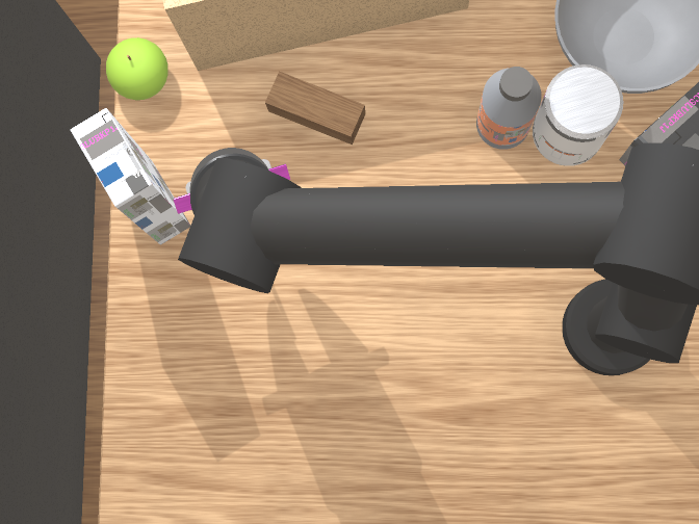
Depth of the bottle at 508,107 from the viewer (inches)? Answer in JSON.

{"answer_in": 41.4}

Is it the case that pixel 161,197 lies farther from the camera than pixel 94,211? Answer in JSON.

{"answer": false}

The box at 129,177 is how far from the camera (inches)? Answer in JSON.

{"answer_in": 38.3}

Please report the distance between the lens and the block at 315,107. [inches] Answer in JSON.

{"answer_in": 44.9}

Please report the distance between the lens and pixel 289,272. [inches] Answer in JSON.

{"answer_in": 45.1}

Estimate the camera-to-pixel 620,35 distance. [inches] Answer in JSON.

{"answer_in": 46.0}

